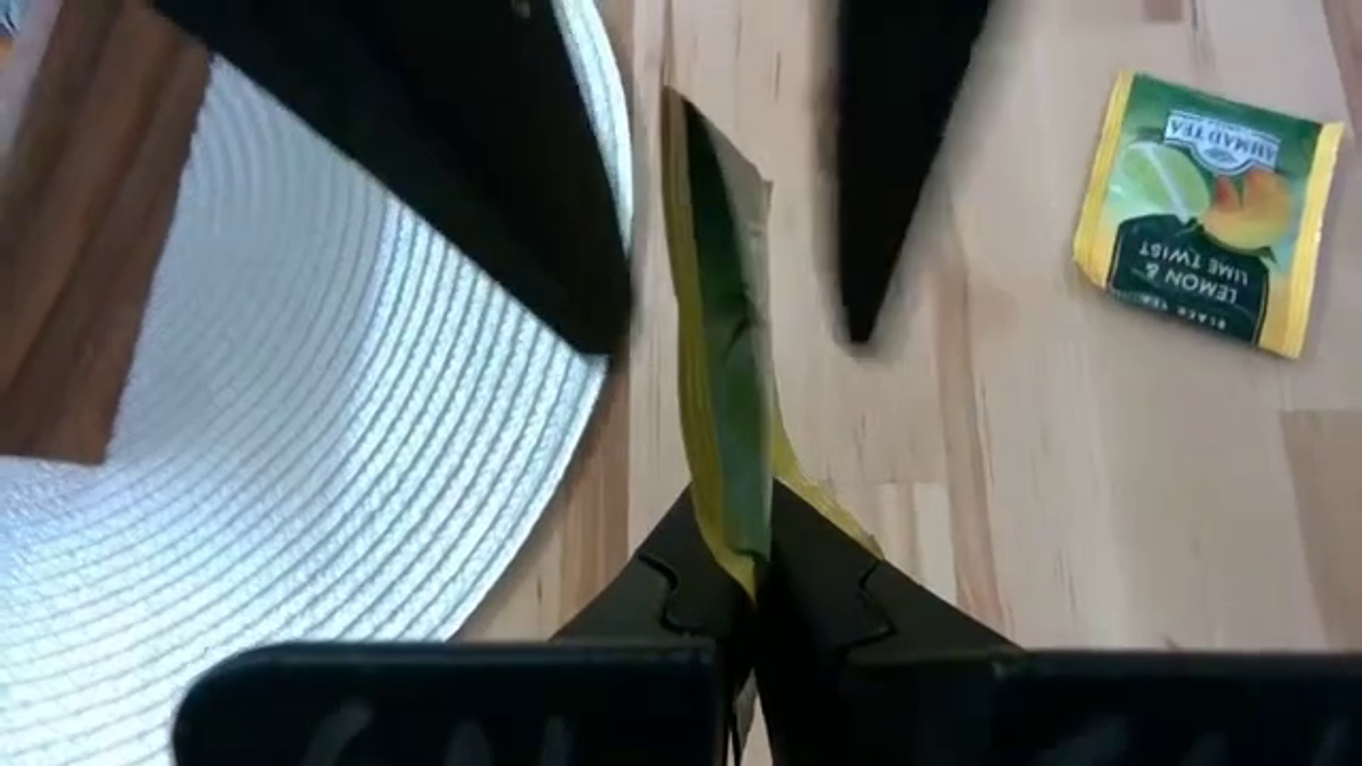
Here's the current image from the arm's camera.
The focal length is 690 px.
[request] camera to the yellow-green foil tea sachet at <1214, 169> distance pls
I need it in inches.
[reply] approximately 7.9 in
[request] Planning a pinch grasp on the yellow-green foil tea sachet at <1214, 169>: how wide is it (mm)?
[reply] approximately 65 mm
